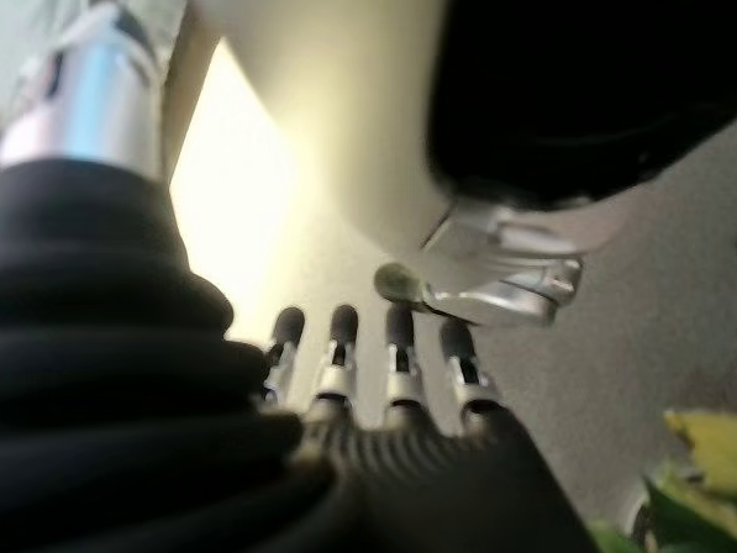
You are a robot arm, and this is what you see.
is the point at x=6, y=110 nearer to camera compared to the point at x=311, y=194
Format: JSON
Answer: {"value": true}
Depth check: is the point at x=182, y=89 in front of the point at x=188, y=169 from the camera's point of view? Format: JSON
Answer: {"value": true}
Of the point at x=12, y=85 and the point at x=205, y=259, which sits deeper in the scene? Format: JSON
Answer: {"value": "point at x=205, y=259"}
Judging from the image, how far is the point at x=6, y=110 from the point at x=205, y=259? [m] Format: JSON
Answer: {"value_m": 0.349}
